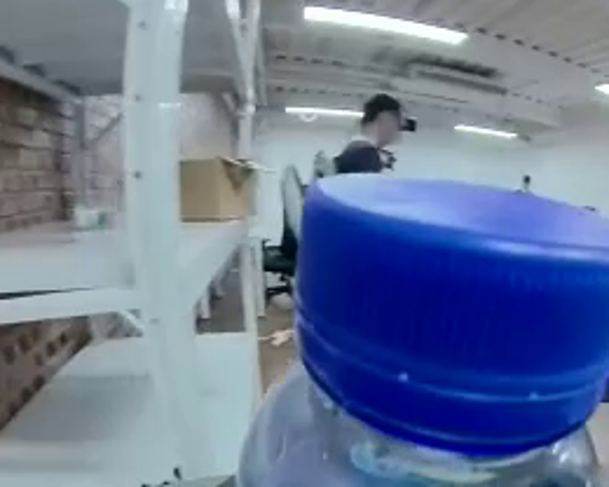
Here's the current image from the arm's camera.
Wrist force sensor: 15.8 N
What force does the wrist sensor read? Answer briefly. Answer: 15.8 N
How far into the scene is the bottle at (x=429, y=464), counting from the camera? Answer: 0.06 m.
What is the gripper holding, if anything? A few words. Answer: No gripper visible, can't tell
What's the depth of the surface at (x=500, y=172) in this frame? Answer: 5.37 m.
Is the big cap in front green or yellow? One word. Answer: Blue
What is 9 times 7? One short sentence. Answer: Nine times seven is 63.
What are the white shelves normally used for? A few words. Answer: Storing things
